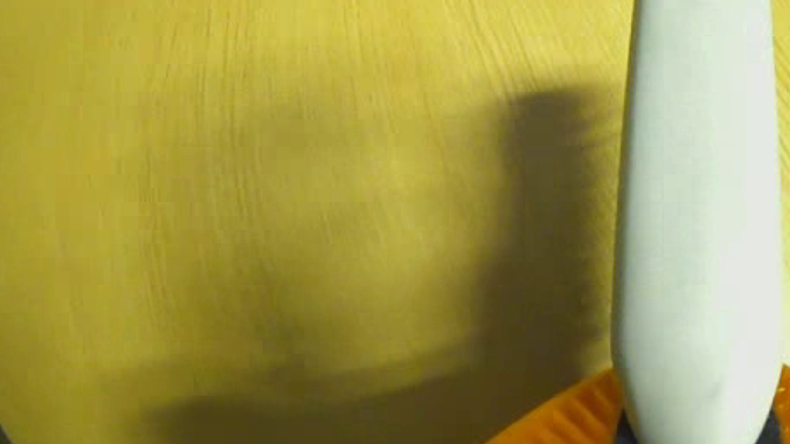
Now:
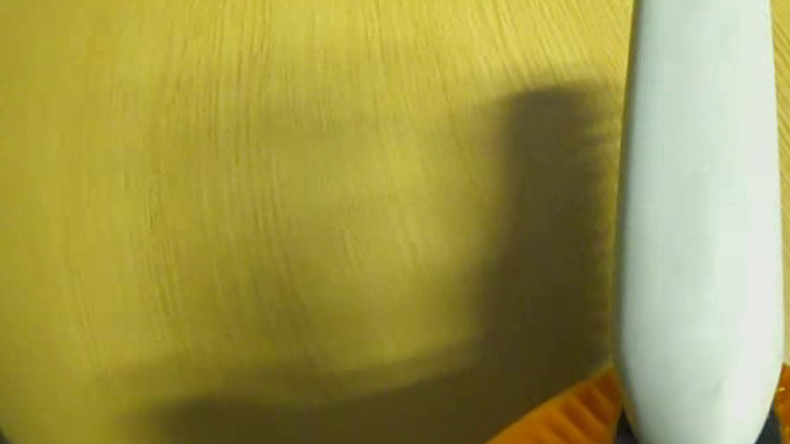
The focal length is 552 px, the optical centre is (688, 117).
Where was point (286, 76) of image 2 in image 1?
[271, 72]
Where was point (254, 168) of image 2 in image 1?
[243, 162]
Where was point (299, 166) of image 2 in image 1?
[286, 159]
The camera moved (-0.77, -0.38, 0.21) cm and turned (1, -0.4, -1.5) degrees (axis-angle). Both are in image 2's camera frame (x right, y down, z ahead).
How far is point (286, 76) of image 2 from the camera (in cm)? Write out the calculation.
Match in image 1: (271, 72)
Lens distortion: too large to triangulate
Estimated depth ≈ 18.2 cm
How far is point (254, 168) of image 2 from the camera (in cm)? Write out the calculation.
Match in image 1: (243, 162)
Lens distortion: too large to triangulate
Estimated depth ≈ 16.1 cm
